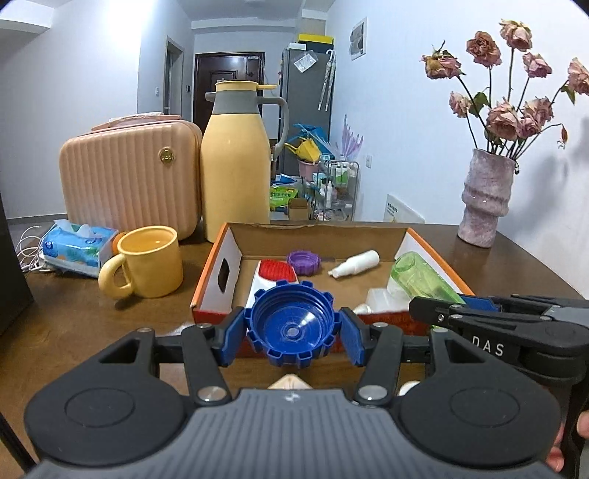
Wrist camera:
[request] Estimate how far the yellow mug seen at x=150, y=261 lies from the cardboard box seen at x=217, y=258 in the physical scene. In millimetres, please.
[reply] Somewhere around 94 millimetres.
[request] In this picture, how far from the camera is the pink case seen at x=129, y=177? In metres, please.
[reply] Somewhere near 0.430 metres.
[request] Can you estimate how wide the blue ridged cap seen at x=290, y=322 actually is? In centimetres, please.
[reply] About 4.8 centimetres across.
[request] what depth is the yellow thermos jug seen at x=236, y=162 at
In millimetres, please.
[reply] Somewhere near 461 millimetres.
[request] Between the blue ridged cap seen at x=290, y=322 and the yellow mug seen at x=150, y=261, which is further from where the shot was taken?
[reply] That's the yellow mug.
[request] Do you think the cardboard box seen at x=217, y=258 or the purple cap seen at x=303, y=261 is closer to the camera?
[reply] It looks like the cardboard box is nearer.
